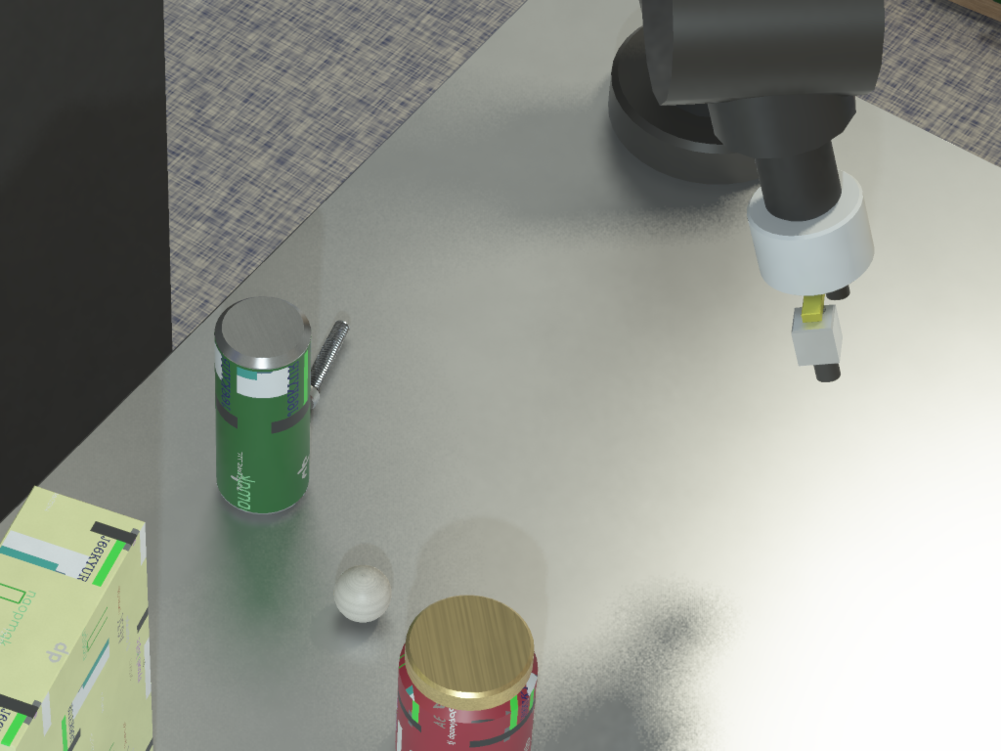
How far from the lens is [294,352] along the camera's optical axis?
2.086 m

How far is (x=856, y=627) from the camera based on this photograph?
2147mm

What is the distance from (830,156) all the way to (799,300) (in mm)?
339

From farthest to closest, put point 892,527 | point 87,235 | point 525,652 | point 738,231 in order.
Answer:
point 87,235, point 738,231, point 892,527, point 525,652

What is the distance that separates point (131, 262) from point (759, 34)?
45.85 inches

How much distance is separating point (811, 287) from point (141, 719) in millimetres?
415

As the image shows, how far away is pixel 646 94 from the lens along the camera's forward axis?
2368mm

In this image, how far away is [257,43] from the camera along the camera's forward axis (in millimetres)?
3429

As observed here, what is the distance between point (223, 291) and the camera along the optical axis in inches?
127.21

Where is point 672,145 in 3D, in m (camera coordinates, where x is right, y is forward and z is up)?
(0.105, 2.346, 0.141)

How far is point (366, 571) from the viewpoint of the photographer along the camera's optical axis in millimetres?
2116

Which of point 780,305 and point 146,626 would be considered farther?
point 780,305

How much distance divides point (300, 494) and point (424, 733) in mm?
216

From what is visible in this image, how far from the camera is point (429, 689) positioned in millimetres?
1992

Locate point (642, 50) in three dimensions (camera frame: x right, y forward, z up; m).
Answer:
(0.089, 2.393, 0.203)

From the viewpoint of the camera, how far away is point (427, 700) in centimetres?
200.1

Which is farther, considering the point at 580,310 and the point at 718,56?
the point at 580,310

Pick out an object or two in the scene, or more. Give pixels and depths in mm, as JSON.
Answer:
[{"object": "can", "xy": [262, 404], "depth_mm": 2102}, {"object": "jar", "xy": [466, 679], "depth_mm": 1991}]
